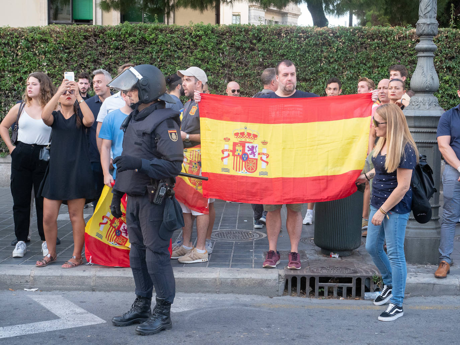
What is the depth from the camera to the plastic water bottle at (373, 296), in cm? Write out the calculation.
Opposite edges: (364, 295), (380, 294)
Actual size across the view ~ 15.9 cm
Apparent size = sqrt((380 - 364)**2 + (295 - 294)**2) = 16 px
Focal length ~ 500 px
Depth = focal length * actual size / apparent size = 500 * 15.9 / 16 = 496.9 cm
